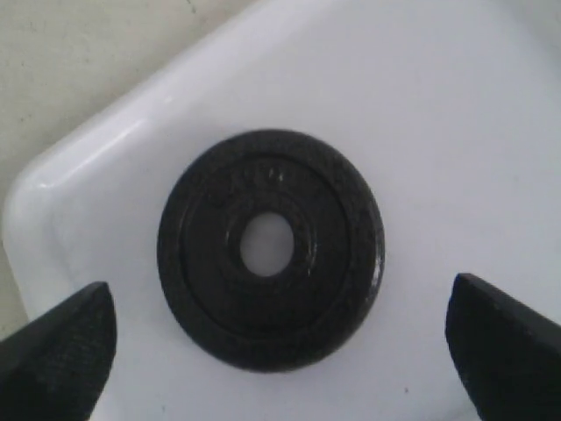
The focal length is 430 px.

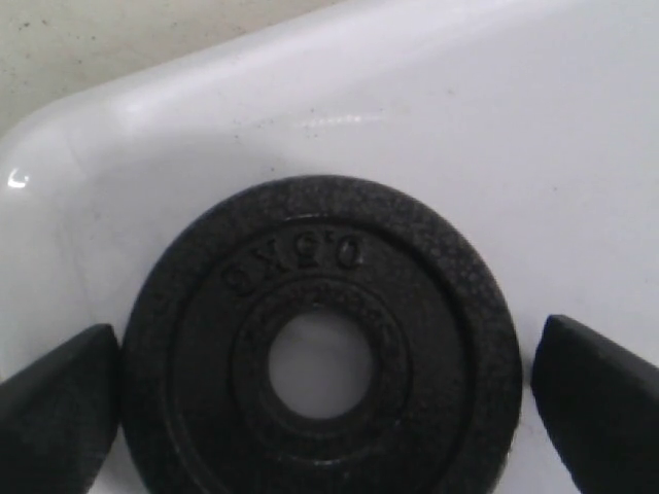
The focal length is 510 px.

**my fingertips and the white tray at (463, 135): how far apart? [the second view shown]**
About 67 millimetres

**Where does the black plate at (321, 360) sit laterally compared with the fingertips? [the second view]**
Left 3 millimetres

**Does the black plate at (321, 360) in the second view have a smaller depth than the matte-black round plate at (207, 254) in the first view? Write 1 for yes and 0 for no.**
1

